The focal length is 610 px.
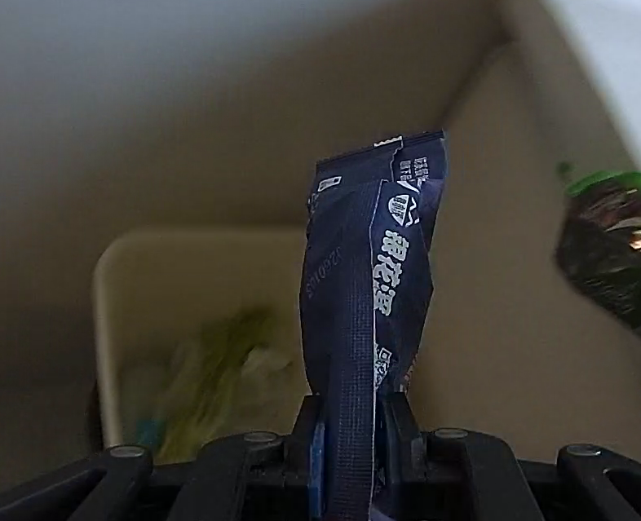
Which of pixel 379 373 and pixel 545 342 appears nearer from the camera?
pixel 379 373

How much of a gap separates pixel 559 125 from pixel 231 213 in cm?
28.0

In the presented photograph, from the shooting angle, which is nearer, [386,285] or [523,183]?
[386,285]

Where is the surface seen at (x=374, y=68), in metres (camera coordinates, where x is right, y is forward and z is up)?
(0.034, 0.369, 0.122)

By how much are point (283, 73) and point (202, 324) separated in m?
0.284

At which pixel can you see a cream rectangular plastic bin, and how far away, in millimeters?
(114,285), 461 millimeters

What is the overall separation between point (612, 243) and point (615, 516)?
88 millimetres

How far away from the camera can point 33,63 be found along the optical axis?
303 mm

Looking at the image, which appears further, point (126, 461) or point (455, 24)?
point (455, 24)

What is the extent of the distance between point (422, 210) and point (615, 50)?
0.737ft

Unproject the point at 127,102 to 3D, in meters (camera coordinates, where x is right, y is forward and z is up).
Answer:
(-0.120, 0.351, 0.097)

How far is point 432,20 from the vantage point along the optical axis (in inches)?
13.41

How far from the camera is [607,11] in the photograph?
31.0 centimetres

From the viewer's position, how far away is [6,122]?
337mm

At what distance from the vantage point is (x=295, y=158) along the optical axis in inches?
17.31

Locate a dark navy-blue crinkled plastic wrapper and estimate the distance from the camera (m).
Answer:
(371, 285), 0.130 m

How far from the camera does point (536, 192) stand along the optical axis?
33.1 cm

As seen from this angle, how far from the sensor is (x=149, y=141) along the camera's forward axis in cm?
38.7

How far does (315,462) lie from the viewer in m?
0.098
